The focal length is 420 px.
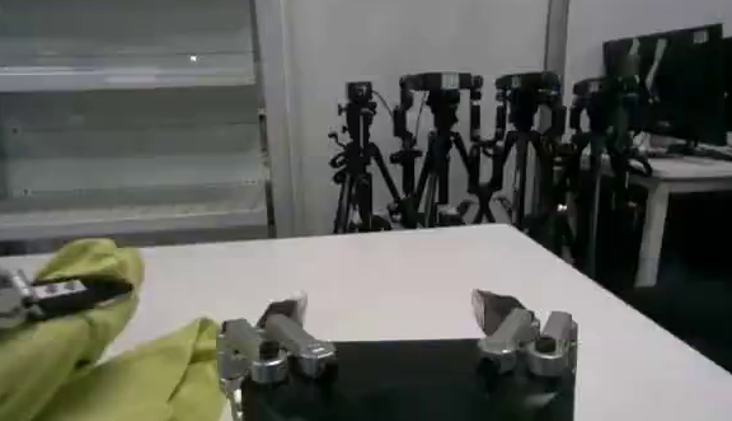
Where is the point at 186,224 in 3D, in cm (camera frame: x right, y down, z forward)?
(-47.1, 3.7, 112.3)

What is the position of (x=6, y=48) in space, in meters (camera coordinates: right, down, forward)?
(-1.119, -0.503, 1.360)

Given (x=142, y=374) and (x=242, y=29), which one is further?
(x=242, y=29)

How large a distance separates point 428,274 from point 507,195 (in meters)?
1.09

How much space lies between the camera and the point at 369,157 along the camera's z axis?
1153mm

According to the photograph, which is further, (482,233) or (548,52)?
(548,52)

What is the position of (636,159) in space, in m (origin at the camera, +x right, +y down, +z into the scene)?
(0.798, -0.150, 1.203)

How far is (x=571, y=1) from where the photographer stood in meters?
1.66

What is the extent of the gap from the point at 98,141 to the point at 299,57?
29.10 inches

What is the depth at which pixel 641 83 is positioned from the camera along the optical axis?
4.750 ft

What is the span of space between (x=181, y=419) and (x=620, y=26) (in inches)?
80.49

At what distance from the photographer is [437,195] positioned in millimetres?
1335

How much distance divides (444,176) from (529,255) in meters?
0.74

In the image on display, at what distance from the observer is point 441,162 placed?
4.273 ft

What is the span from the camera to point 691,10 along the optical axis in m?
1.71

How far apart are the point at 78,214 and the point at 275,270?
880mm

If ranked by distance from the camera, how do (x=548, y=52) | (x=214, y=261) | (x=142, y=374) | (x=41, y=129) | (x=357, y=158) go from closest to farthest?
(x=142, y=374), (x=214, y=261), (x=357, y=158), (x=41, y=129), (x=548, y=52)

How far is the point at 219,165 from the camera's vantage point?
1474 millimetres

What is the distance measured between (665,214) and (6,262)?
5.341 feet

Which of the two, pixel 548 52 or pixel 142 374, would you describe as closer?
pixel 142 374

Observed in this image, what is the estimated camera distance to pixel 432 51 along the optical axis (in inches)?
65.06

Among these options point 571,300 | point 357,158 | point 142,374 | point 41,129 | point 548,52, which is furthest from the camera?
point 548,52

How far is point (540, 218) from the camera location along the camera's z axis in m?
1.26
